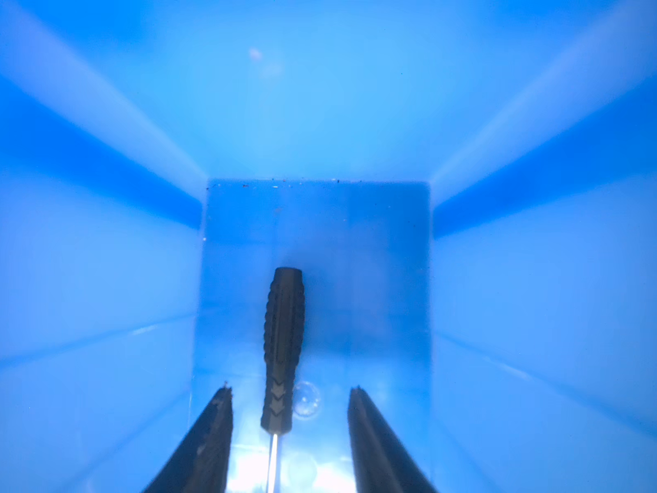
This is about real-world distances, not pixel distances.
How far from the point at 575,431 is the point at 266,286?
12.1 centimetres

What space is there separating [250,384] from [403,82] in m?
0.145

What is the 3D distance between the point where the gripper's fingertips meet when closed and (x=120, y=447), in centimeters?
6.9

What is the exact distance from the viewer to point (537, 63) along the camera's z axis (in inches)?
2.98

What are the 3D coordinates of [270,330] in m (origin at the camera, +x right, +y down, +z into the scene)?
(-0.031, 0.040, 0.140)

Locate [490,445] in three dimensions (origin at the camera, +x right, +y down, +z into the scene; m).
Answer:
(0.054, 0.064, 0.103)

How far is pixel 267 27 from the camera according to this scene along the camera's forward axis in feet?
0.221

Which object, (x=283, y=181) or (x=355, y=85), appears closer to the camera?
(x=355, y=85)

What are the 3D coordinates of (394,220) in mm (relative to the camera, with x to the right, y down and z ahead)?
(34, -13, 154)

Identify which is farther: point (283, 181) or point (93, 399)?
point (283, 181)

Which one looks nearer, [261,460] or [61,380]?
[61,380]

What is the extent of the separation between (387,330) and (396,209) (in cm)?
6.0

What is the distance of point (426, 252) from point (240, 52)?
0.121 m

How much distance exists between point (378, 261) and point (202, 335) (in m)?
0.104

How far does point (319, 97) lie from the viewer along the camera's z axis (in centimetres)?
9.1

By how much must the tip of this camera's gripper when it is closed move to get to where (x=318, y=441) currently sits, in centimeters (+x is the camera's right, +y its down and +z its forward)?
(0.7, 4.4, 5.0)

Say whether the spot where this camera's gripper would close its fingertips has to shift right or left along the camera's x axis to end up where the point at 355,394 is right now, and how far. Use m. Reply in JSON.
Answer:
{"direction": "right", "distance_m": 0.021}

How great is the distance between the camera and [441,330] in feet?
0.459

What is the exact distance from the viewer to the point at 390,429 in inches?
2.98

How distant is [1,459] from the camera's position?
0.058m

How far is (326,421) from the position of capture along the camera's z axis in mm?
145

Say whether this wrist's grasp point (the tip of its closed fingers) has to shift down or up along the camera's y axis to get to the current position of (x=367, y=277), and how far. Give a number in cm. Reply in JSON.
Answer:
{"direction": "up", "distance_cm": 3.4}

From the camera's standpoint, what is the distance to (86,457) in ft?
0.267

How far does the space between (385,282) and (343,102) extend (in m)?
0.089

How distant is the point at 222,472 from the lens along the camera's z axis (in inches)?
3.10
